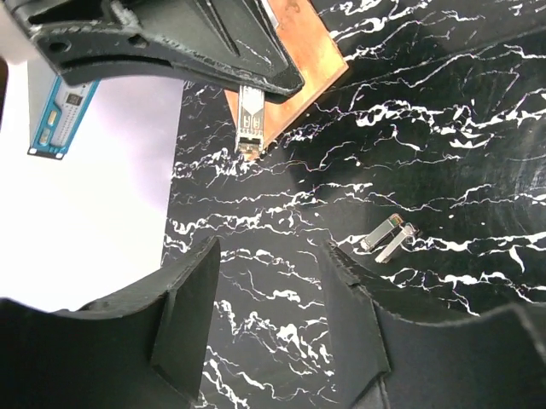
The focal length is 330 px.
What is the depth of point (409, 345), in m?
0.053
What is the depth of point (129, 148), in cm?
72.5
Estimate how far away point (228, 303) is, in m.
0.577
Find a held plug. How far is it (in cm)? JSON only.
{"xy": [249, 123], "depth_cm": 17.1}
